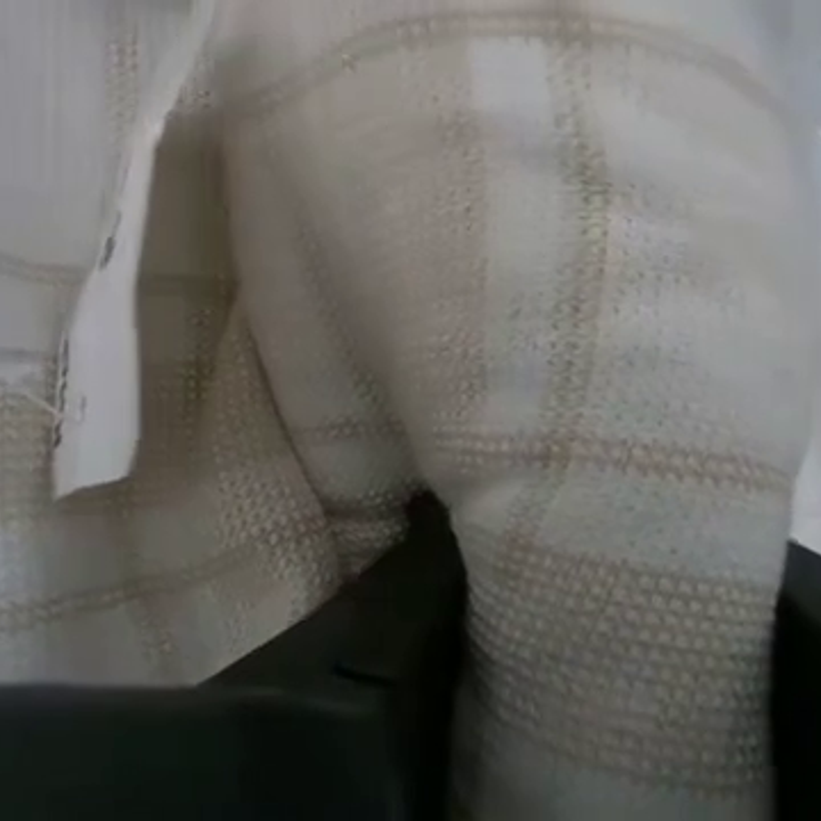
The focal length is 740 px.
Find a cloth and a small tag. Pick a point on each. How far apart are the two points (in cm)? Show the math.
Cloth: pixel (477, 283), depth ≈ 7.7 cm
Small tag: pixel (99, 375), depth ≈ 9.3 cm
Difference in the image plane ≈ 4.9 cm
Depth difference = 9.3 - 7.7 = 1.6 cm
Distance = √(difference in the image plane² + depth difference²) = √(4.9² + 1.6²) = 5.2 cm
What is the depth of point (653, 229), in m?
0.07
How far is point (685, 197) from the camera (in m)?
0.07
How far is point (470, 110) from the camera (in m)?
0.07
